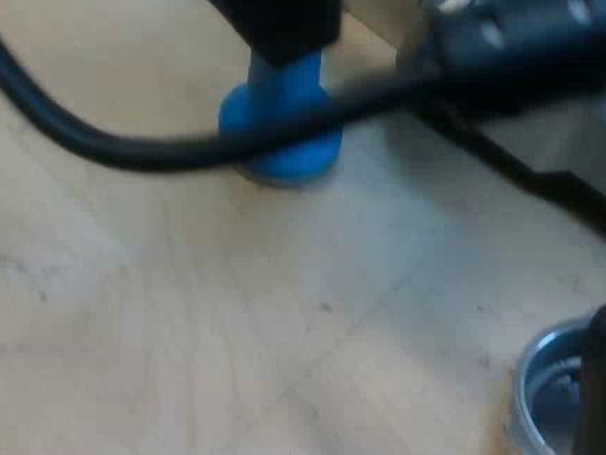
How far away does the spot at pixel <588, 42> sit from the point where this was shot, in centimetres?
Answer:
18.7 centimetres
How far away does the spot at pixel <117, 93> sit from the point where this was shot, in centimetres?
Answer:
36.4 centimetres
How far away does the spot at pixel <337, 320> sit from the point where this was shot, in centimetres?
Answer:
31.0 centimetres
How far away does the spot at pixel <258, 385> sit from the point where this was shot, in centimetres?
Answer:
29.4 centimetres
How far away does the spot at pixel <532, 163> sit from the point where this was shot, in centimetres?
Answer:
33.3 centimetres
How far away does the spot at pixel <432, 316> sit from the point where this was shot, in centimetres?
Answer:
31.4 centimetres
